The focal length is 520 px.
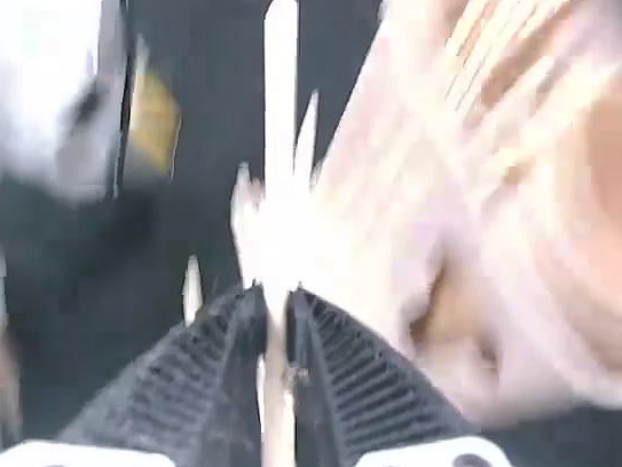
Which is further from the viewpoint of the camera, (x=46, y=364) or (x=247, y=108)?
(x=247, y=108)

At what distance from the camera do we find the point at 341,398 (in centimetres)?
9.3

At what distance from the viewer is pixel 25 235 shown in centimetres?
26.8

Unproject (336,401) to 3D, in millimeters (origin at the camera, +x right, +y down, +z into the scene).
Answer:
(4, 29, 93)

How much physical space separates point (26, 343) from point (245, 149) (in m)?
0.151

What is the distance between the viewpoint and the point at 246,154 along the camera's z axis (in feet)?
0.996

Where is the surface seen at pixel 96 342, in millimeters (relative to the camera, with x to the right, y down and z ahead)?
(-106, 54, 259)

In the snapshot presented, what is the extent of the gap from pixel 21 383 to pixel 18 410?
0.012m

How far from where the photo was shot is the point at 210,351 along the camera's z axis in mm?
102

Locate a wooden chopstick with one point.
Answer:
(280, 74)

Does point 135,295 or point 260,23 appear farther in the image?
point 260,23

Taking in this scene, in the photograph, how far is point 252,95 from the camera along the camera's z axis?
31.6cm

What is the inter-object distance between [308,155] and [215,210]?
0.065 metres

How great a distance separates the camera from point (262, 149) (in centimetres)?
30.6

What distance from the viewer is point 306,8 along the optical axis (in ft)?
1.130

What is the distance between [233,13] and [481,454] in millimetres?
317

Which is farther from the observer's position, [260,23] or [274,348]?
[260,23]

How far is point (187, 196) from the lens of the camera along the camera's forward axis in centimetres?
29.0
